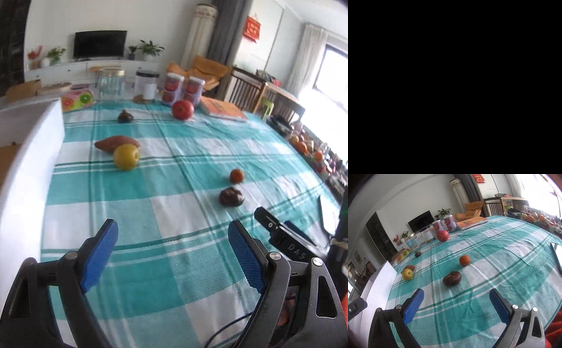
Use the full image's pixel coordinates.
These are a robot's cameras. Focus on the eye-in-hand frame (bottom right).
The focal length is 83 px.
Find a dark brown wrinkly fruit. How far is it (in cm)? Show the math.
Position in the image: (452, 278)
Opposite edges: (444, 285), (460, 273)
Size in the image = sqrt((460 - 444)^2 + (285 - 273)^2) = 20 px
Physical size: about 4.7 cm
Distance = focal length * physical size / size in the image = 83 * 4.7 / 20 = 19.5 cm
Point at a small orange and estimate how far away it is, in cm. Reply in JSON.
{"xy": [464, 260], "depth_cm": 23.0}
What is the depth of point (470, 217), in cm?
154.3
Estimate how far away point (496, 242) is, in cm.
27.0
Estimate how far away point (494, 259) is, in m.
0.217
